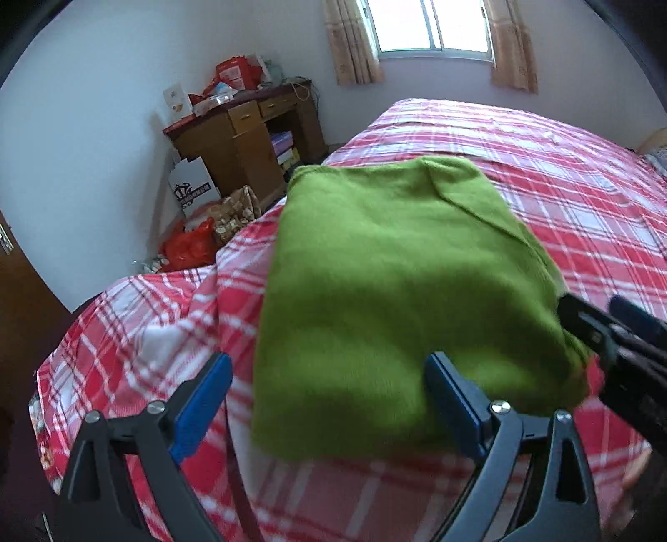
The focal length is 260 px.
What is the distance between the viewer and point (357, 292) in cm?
12.5

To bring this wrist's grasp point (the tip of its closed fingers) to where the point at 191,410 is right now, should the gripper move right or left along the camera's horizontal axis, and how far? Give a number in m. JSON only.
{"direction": "left", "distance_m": 0.047}

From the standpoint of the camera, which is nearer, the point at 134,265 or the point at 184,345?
the point at 184,345

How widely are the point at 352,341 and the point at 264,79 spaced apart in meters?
2.322

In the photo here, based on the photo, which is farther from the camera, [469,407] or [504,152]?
[504,152]

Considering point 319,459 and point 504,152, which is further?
point 504,152

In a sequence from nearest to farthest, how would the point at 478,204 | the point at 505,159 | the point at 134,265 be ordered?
the point at 478,204 < the point at 505,159 < the point at 134,265

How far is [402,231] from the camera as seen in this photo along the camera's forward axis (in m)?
0.158

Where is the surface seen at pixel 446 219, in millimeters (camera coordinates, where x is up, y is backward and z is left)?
(44, -160, -84)

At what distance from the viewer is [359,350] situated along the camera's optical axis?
0.366ft

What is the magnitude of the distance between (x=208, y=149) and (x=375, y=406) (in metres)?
1.642

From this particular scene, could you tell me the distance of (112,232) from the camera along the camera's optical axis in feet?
3.489

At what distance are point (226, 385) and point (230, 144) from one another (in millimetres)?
1474

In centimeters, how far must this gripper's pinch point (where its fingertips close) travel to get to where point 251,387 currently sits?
5.7

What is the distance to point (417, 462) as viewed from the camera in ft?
0.343

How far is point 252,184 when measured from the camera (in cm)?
141.0

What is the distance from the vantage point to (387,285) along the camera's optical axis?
12.4 cm

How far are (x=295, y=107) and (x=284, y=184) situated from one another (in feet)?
2.145

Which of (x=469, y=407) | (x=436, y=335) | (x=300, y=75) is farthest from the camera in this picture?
(x=300, y=75)

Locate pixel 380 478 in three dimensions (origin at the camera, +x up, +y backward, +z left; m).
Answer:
(-0.104, -0.104, -0.029)

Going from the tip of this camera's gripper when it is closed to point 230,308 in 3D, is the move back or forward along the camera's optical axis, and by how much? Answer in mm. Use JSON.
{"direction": "forward", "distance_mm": 64}

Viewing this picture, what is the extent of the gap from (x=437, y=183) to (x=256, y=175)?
1443 mm

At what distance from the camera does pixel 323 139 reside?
2040 millimetres

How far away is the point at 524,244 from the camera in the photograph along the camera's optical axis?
0.403 feet

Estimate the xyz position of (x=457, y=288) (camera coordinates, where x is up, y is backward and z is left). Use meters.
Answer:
(-0.002, -0.116, -0.066)

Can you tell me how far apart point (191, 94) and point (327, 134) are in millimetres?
1252

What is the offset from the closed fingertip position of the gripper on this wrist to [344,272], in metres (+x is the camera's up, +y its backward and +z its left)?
(0.041, -0.003, -0.010)
